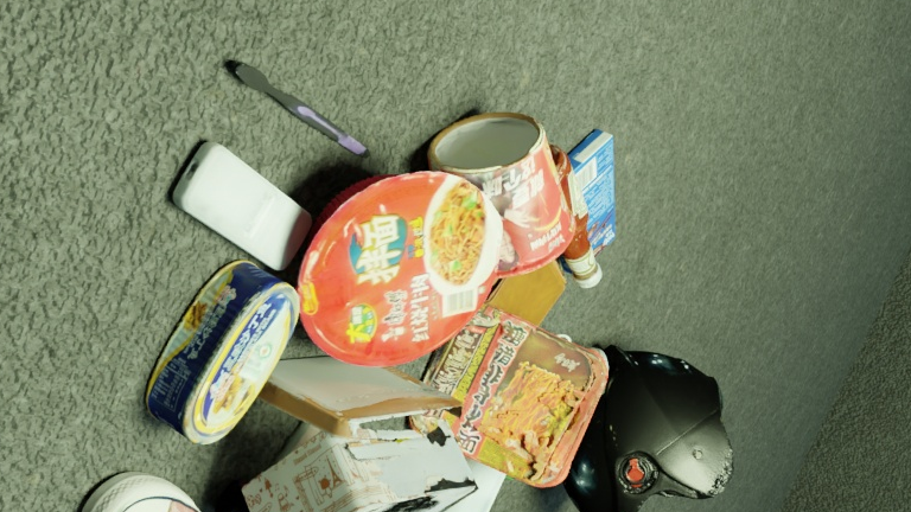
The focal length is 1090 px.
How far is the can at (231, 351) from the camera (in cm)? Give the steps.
Edges: (268, 272), (174, 430)
Physical size across the line of sight ≈ 14.7 cm
Size in the image = sqrt((268 - 174)^2 + (430 - 272)^2) = 184 px
Distance from the camera = focal length * physical size / size in the image = 1090 * 14.7 / 184 = 87.1 cm
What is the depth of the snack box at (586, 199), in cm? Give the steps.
Edges: (594, 129), (588, 288)
Physical size across the line of sight ≈ 18.6 cm
Size in the image = sqrt((594 - 588)^2 + (288 - 129)^2) = 159 px
Distance from the camera = focal length * physical size / size in the image = 1090 * 18.6 / 159 = 127.5 cm
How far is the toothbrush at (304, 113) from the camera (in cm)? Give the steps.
Edges: (226, 61), (367, 154)
Physical size across the line of sight ≈ 13.3 cm
Size in the image = sqrt((367 - 226)^2 + (154 - 61)^2) = 169 px
Distance from the camera = focal length * physical size / size in the image = 1090 * 13.3 / 169 = 85.8 cm
